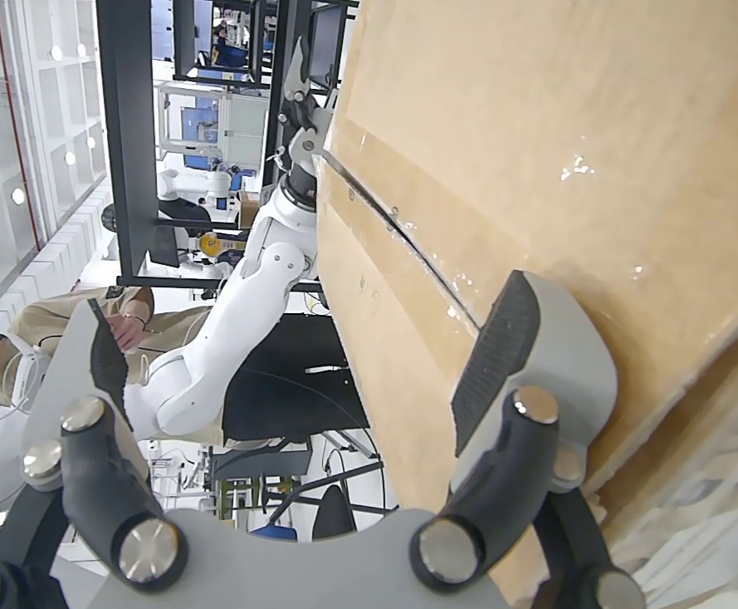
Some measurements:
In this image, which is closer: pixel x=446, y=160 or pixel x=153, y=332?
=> That's pixel x=446, y=160.
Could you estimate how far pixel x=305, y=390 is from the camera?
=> 0.970 m, roughly.
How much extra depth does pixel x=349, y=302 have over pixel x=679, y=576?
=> by 0.123 m
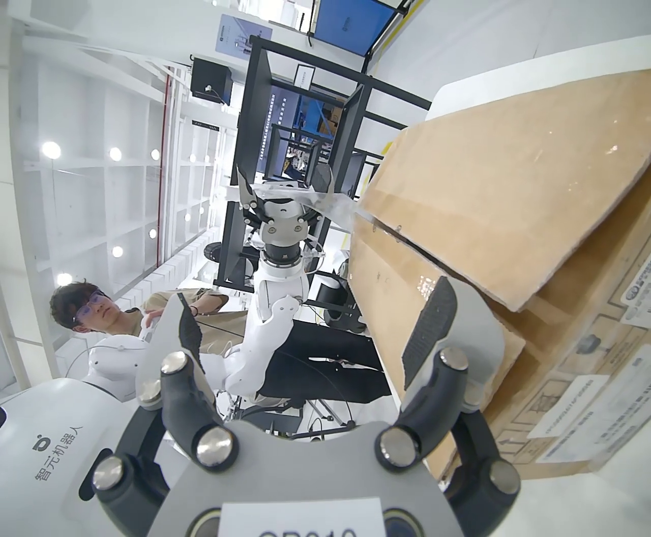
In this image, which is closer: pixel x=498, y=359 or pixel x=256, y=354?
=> That's pixel x=498, y=359.
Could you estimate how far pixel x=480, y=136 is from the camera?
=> 0.171 m, roughly.
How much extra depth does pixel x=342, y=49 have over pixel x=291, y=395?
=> by 2.240 m
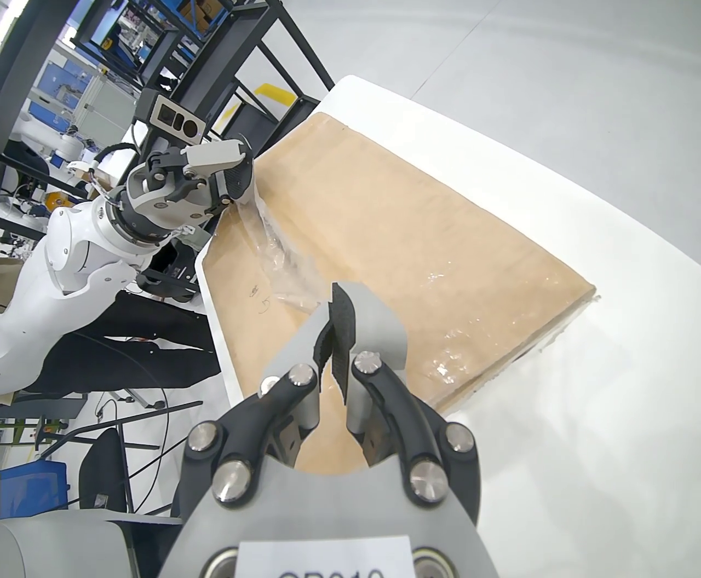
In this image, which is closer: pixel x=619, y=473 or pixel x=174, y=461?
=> That's pixel x=619, y=473.
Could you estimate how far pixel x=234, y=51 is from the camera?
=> 0.559 m, roughly.
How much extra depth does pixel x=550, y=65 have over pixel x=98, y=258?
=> by 0.566 m
